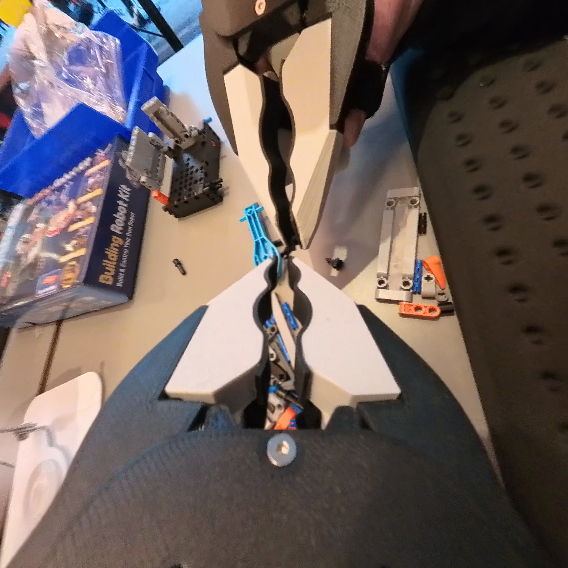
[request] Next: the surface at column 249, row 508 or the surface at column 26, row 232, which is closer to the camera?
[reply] The surface at column 249, row 508.
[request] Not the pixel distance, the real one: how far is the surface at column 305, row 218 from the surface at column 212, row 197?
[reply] Approximately 17.7 cm.
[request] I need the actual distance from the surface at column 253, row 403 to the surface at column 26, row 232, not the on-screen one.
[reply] Approximately 45.4 cm.
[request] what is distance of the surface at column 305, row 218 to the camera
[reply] Approximately 13.7 cm.
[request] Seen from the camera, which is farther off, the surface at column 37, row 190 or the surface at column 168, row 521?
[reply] The surface at column 37, row 190.
